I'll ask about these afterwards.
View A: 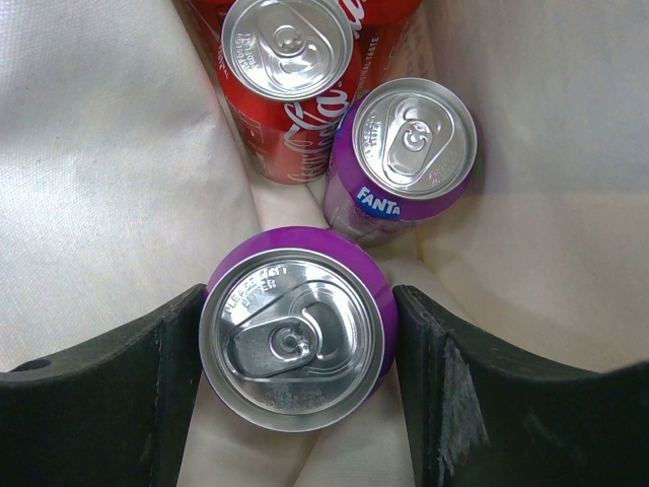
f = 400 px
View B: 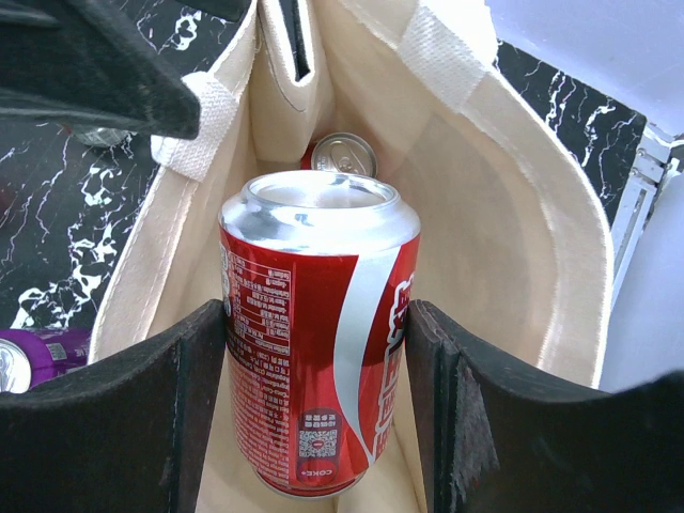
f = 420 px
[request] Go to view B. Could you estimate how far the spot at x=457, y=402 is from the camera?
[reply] 90 millimeters
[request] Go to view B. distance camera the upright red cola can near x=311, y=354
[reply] 123 millimeters
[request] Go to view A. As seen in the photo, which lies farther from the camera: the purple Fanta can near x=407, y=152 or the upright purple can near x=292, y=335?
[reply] the purple Fanta can
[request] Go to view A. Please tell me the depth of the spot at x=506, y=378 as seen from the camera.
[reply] 64 millimeters
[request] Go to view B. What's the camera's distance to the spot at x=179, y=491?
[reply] 98 millimeters
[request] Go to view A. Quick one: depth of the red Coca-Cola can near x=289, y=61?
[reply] 163 millimeters
